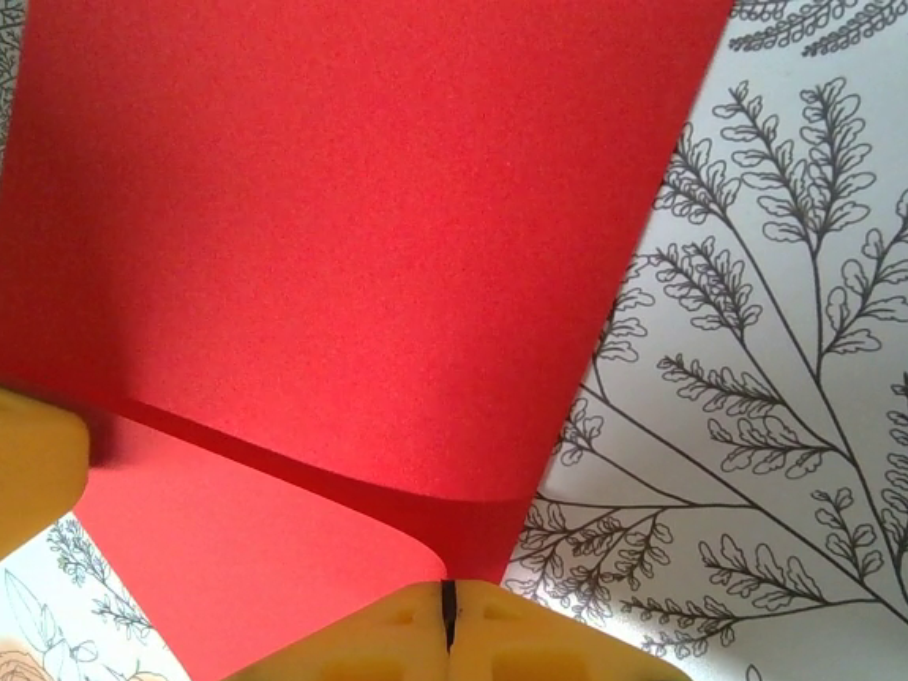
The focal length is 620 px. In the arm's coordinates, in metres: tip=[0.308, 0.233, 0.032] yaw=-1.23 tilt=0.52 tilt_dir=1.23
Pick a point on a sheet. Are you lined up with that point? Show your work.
Sheet: at (357, 237)
Where the gripper would land: (488, 567)
Offset right in the picture ≈ -0.021 m
Offset up in the picture ≈ 0.058 m
Picture right, in the arm's axes = (cos(yaw), sin(yaw)) = (cos(-1.23), sin(-1.23)) = (0.334, -0.942)
Picture up, in the arm's axes = (-sin(yaw), cos(yaw)) = (0.942, 0.334)
Move = offset right * picture right + offset up * picture up = -0.021 * (0.334, -0.942) + 0.058 * (0.942, 0.334) = (0.048, 0.039) m
New position = tip + move = (0.308, 0.233) + (0.048, 0.039) = (0.356, 0.272) m
Length of the move = sqrt(0.048^2 + 0.039^2) = 0.062 m
Lined up (within 0.02 m)? 0.062 >= 0.02, so no
